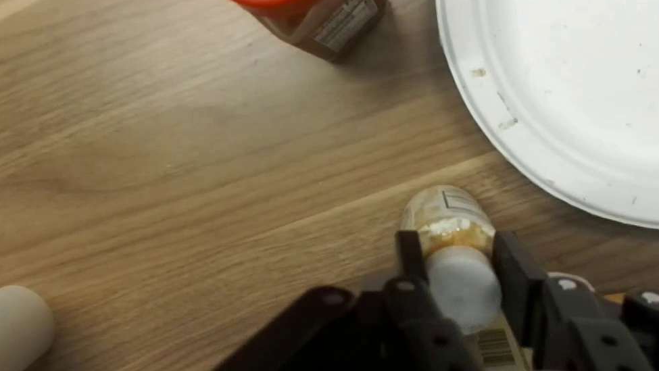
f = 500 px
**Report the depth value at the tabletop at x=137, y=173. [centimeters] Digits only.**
27.4

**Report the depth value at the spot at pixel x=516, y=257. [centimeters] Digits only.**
14.3

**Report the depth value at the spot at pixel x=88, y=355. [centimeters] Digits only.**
29.9

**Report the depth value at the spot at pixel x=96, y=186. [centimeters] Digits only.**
28.0

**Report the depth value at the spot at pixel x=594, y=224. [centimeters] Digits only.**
23.1

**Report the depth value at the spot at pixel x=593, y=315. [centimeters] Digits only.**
10.8

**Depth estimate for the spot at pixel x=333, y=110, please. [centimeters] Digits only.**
24.8

